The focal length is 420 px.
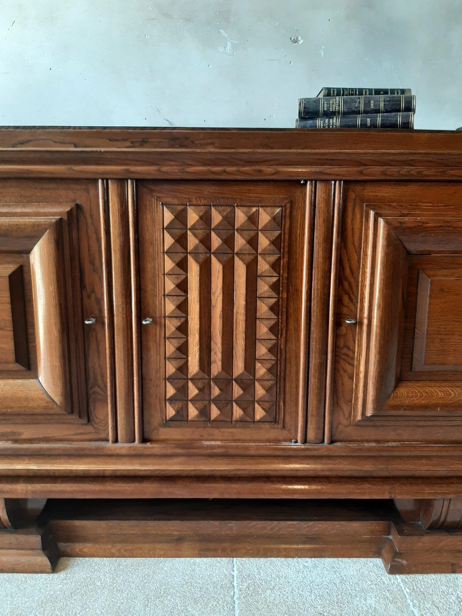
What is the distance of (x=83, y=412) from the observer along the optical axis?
691 millimetres

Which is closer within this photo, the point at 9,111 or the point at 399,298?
the point at 399,298

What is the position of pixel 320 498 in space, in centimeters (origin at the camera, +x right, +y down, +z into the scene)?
(16, 35, 77)

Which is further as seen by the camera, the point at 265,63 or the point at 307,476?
the point at 265,63

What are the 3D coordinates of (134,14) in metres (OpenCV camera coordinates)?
(-0.23, -0.69, 0.99)

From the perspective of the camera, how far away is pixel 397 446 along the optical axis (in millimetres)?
698

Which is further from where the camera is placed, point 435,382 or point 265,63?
point 265,63

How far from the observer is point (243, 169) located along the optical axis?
627mm

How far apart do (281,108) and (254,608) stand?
1.03 meters

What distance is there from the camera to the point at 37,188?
64cm

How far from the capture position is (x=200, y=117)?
1.02 m

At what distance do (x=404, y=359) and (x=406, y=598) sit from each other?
39 cm

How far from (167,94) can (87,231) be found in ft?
1.78

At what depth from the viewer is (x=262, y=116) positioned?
1.02 meters

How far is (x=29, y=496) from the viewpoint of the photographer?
0.70 m

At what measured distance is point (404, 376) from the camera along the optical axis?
68 centimetres

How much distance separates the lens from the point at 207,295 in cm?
66

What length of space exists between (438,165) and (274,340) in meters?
0.36

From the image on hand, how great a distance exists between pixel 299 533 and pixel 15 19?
4.24 ft

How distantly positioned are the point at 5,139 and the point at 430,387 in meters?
0.77

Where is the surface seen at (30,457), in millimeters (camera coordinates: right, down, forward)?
(-337, 253, 701)
